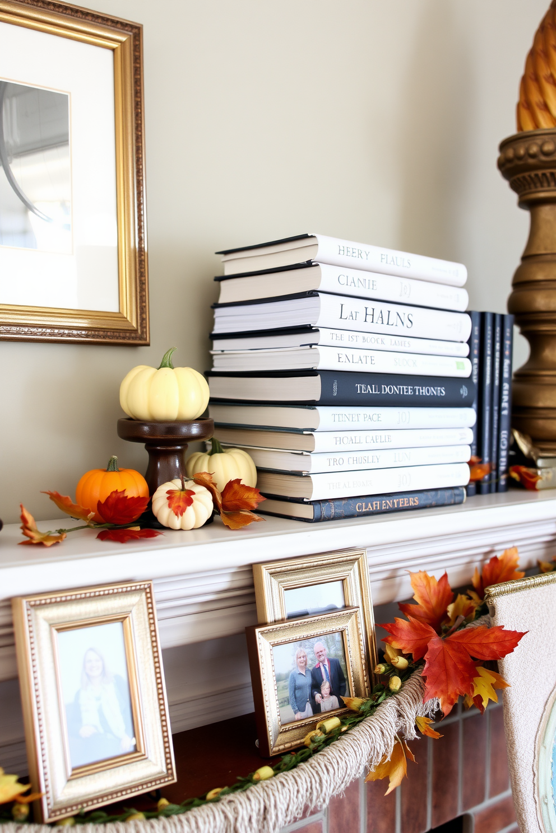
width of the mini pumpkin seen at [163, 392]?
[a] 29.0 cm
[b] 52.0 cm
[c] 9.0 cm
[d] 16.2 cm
c
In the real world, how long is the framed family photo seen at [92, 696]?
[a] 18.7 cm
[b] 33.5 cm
a
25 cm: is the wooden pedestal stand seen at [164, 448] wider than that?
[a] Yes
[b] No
b
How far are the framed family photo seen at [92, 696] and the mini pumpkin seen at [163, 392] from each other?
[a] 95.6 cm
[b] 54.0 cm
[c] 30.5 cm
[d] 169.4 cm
c
